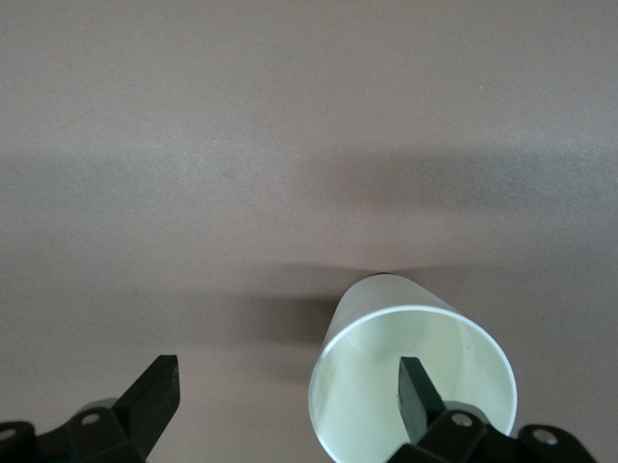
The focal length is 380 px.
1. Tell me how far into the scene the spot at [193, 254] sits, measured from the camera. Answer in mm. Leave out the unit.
223
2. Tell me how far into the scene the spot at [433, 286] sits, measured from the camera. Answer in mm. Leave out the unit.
217
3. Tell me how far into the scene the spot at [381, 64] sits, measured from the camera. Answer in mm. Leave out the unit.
199
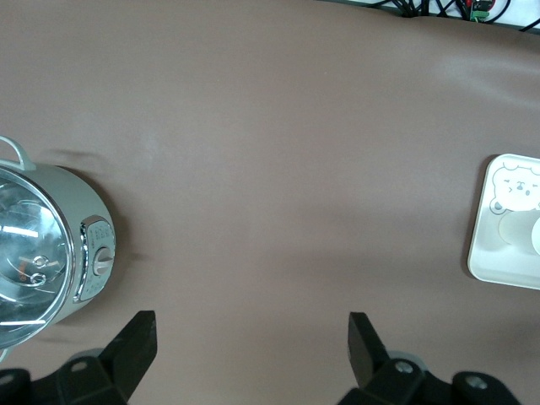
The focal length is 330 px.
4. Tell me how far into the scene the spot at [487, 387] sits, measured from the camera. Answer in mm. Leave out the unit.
92
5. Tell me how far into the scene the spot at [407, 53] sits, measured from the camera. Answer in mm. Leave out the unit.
542
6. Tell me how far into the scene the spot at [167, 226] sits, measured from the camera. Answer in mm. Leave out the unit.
547
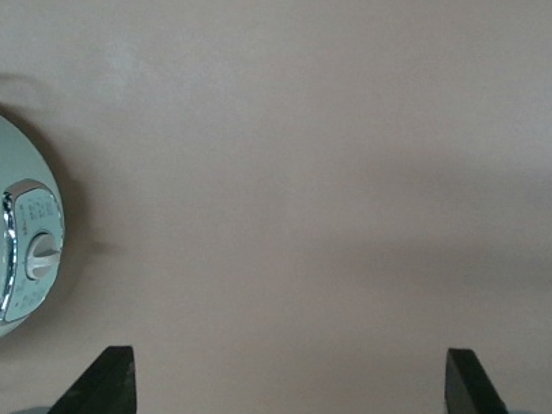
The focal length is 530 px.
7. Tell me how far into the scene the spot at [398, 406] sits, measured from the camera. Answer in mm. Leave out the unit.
561
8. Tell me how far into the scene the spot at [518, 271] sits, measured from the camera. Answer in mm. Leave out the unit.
532
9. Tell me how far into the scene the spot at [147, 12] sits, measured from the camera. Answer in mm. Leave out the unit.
516
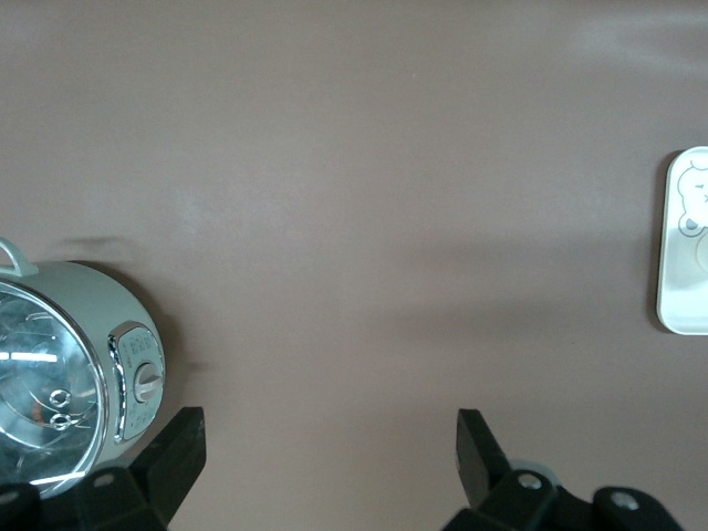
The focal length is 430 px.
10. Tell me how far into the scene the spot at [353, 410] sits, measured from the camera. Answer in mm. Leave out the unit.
531
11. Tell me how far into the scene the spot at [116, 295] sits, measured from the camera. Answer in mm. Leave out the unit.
469
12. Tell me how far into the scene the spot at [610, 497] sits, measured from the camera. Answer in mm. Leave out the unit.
97
